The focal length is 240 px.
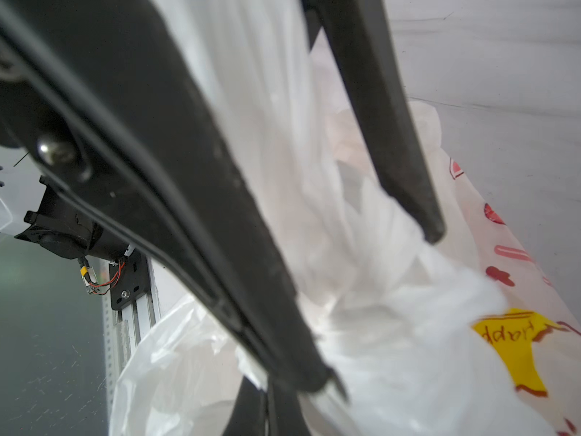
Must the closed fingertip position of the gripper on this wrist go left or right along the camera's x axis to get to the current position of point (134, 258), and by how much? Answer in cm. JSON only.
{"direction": "left", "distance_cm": 23.5}

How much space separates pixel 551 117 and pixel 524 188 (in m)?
0.084

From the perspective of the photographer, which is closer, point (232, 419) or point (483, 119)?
point (232, 419)

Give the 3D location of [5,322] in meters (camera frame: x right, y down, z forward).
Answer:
(-0.545, 0.186, 0.411)

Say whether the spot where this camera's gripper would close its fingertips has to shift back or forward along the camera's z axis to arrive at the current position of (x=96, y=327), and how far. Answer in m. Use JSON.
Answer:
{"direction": "forward", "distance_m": 0.252}

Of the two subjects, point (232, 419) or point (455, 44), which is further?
point (455, 44)

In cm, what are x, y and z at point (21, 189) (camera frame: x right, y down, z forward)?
(-28.6, -2.8, 23.0)

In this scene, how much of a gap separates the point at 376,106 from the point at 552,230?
0.275 m

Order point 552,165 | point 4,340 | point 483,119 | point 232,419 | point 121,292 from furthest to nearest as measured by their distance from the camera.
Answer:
point 4,340
point 121,292
point 483,119
point 552,165
point 232,419

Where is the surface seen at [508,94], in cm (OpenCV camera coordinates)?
(24.4, -12.9, 30.2)

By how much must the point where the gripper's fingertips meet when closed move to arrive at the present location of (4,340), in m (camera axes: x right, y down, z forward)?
(-0.516, 0.159, 0.299)

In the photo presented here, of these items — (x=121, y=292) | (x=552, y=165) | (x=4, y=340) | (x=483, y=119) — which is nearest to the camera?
(x=552, y=165)

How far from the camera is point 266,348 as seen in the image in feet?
0.164

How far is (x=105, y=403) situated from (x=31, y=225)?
0.761ft

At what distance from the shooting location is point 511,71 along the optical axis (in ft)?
1.021

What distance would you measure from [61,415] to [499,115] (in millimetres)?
656

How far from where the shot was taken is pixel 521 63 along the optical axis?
1.024 ft

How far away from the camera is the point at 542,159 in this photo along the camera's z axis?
26.6cm

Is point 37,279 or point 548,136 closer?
point 548,136

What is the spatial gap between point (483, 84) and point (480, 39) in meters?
0.071

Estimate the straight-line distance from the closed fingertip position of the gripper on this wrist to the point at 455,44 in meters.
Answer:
0.434

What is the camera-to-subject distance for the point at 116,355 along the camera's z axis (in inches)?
12.55

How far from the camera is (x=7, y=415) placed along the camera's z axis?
0.332m

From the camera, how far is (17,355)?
371mm

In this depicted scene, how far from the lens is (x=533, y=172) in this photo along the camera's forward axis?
0.264 meters

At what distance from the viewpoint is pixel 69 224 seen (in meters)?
0.266

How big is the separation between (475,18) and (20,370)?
846 millimetres
